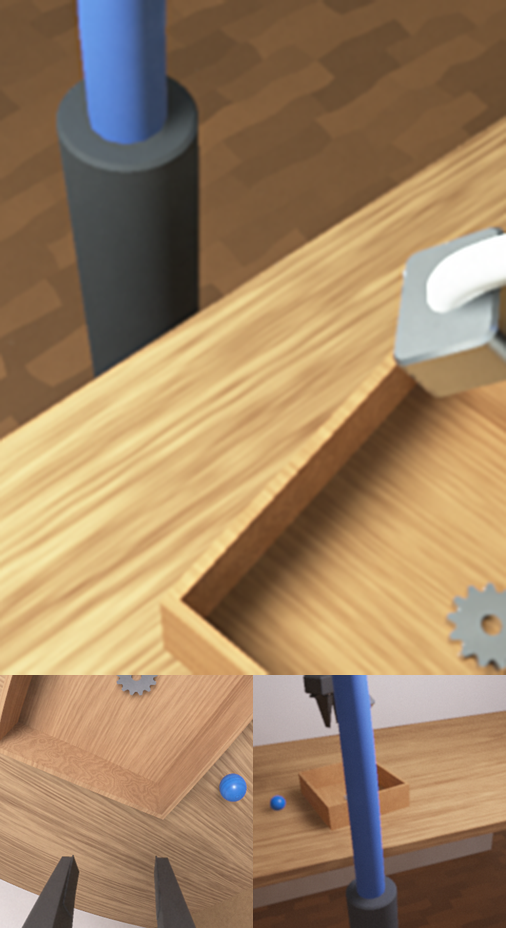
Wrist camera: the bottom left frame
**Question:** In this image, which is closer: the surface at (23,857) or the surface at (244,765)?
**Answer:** surface at (244,765)

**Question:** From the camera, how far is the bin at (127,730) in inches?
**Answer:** 10.6

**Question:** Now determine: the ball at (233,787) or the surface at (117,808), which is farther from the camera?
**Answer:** surface at (117,808)

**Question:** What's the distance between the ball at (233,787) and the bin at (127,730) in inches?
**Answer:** 6.0

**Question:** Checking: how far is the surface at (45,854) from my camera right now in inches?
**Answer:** 17.9

